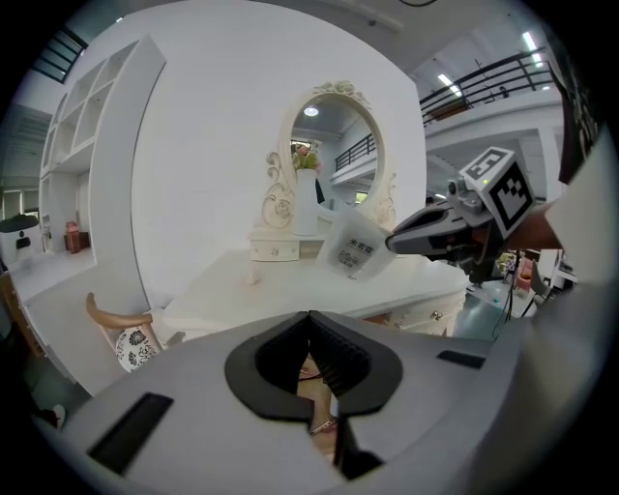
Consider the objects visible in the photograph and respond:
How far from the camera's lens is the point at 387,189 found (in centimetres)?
65.9

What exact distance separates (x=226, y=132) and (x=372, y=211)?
755 mm

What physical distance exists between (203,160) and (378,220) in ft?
2.805

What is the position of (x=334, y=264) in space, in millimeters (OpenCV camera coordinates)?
(44, 36, 248)

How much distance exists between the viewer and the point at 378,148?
0.630 meters

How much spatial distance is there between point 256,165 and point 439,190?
581.5 cm

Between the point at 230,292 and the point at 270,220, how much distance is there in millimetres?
348

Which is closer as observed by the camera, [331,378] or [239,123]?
[331,378]

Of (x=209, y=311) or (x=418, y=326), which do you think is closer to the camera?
(x=209, y=311)

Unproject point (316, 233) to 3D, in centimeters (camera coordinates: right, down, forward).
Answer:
(3.2, -4.0, 55.3)

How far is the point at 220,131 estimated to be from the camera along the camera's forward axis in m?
0.473

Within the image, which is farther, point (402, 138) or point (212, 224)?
point (402, 138)

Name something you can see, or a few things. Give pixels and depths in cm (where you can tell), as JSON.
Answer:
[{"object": "small drawer box", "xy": [274, 249], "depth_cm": 48.5}, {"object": "thin clear packet", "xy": [353, 245]}]

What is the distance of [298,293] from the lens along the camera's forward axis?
1.035ft

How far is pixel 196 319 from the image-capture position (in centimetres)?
19.9

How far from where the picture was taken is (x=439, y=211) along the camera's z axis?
157 mm

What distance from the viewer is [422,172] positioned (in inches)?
28.50

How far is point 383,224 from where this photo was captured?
0.693 metres
